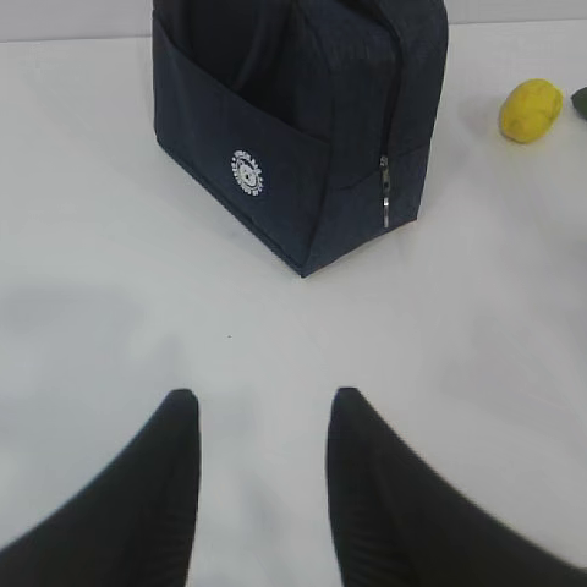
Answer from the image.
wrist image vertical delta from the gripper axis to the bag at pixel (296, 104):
38 millimetres up
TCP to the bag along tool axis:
267 millimetres
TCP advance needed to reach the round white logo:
320 millimetres
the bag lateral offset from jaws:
22 millimetres right
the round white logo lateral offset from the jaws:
8 millimetres left
